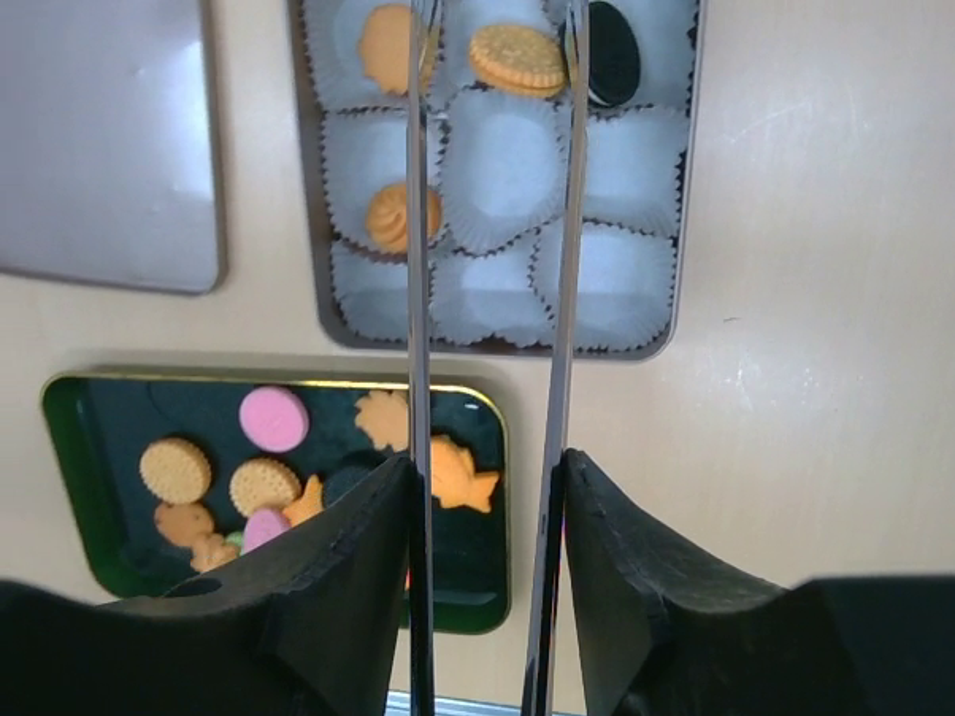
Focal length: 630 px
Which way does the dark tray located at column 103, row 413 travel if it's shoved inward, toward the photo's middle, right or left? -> right
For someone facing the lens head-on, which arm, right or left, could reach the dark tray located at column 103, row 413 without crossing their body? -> right
